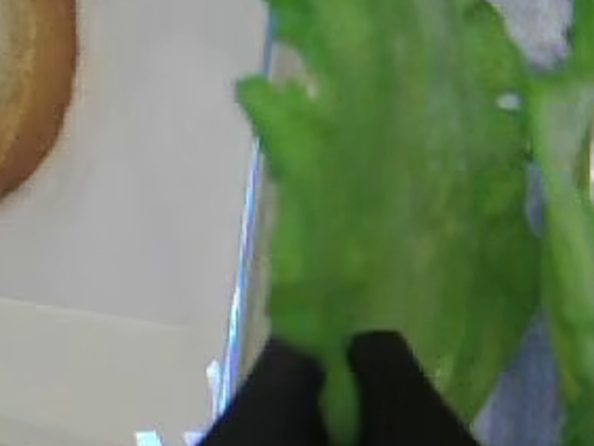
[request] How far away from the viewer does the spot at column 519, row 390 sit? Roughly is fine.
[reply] 21 cm
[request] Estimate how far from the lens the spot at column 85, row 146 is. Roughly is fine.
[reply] 28 cm
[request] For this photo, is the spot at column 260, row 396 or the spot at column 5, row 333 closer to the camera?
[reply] the spot at column 260, row 396
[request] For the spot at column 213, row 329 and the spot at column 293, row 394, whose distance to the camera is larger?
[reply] the spot at column 213, row 329
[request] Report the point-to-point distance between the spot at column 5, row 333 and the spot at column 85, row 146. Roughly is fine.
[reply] 6 cm
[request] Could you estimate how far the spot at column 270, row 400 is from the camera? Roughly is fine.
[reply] 10 cm
